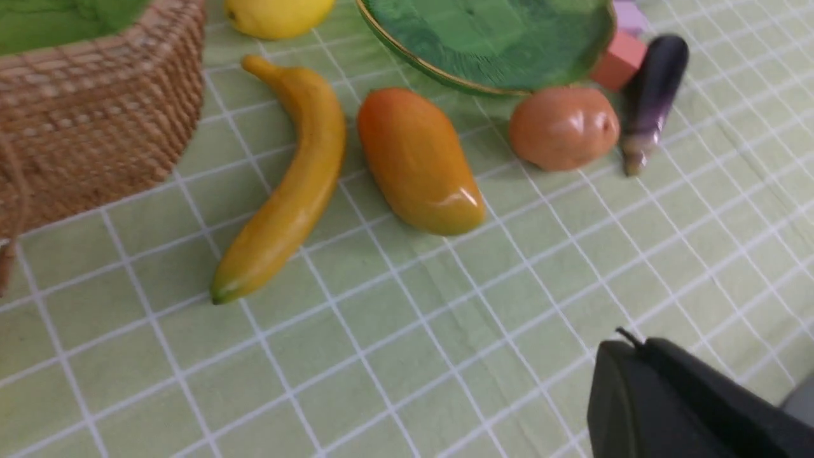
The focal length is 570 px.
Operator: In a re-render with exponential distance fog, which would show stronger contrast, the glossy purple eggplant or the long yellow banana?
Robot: The long yellow banana
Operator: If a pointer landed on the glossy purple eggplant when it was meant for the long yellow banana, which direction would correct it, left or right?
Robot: Left
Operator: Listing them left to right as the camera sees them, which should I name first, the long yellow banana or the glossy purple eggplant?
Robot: The long yellow banana
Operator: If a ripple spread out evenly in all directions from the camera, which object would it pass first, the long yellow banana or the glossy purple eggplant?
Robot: The long yellow banana
